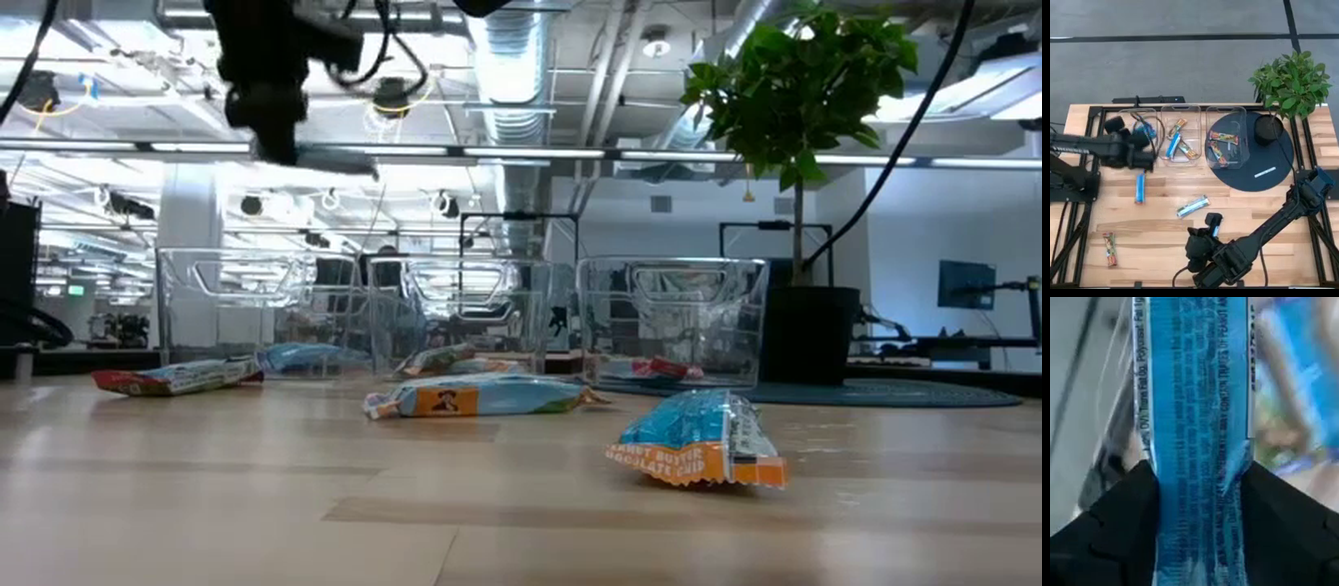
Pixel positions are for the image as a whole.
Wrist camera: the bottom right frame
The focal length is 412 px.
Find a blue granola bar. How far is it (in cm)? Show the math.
Pixel: (1193, 367)
Opposite edges: (1136, 397), (1252, 396)
Apparent size = √((1252 − 1136)² + (397 − 396)²) = 116 px
Real size ≈ 2.6 cm
Depth = focal length × real size / apparent size = 412 × 2.6 / 116 = 9.2 cm
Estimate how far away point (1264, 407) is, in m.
0.316
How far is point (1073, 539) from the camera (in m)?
0.064
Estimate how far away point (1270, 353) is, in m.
0.320
